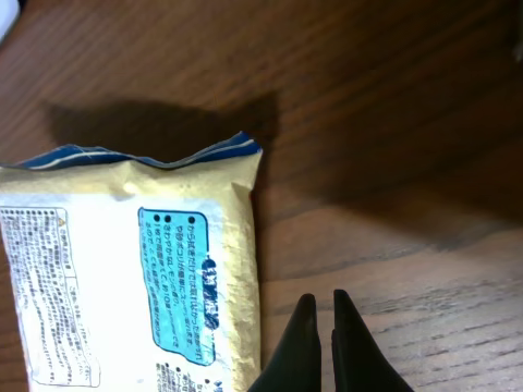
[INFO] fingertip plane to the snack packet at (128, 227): 4.2 cm.
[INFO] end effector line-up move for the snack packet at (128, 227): 7.0 cm left, then 0.6 cm up.
